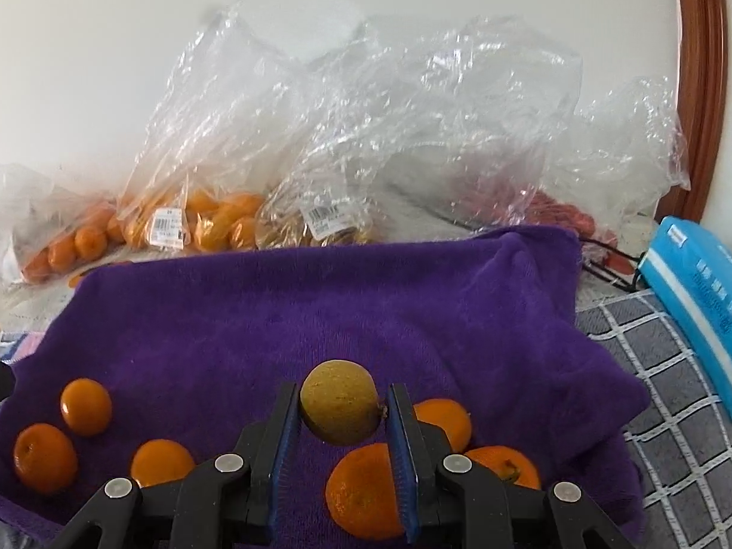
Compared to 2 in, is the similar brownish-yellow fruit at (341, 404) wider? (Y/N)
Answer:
N
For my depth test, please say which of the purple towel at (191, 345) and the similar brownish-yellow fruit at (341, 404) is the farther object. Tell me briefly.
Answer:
The purple towel.
